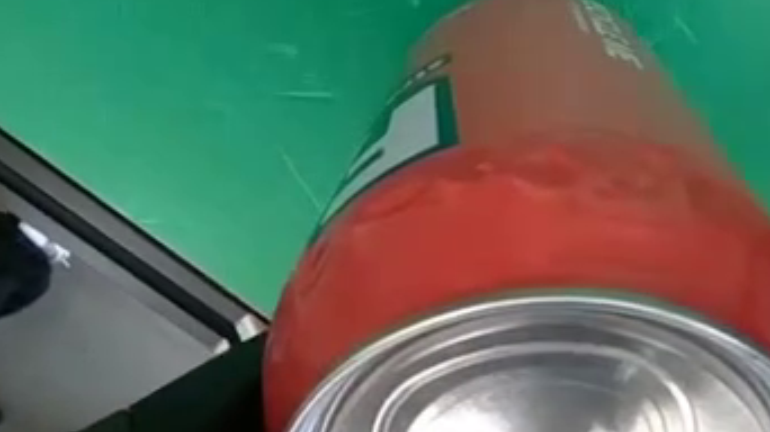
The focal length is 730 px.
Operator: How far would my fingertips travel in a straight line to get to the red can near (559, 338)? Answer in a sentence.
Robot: Measured from the fingertips, the red can near (559, 338) is 46 mm away.
